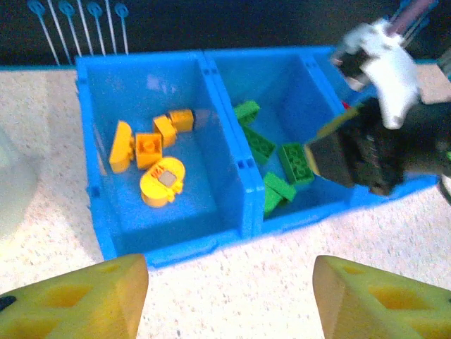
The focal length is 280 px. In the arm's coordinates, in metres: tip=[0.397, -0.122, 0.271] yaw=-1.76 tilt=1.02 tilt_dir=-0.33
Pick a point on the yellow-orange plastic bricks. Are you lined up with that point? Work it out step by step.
Yellow-orange plastic bricks: at (151, 148)
Going straight down, the gripper lands at: (177, 311)
Gap right in the picture ~ -0.055 m
Gap up in the picture ~ 0.187 m
Picture right, in the arm's axes = (cos(yaw), sin(yaw)) = (cos(-1.76), sin(-1.76)) = (-0.188, -0.982)
Picture up, in the arm's axes = (-sin(yaw), cos(yaw)) = (0.982, -0.188)
Move = gap right * picture right + gap up * picture up = -0.055 * (-0.188, -0.982) + 0.187 * (0.982, -0.188) = (0.194, 0.019) m
New position = tip + move = (0.397, -0.122) + (0.194, 0.019) = (0.591, -0.103) m
Length of the move = sqrt(0.194**2 + 0.019**2) = 0.195 m
Lined up (within 0.02 m)? 0.195 >= 0.02, so no
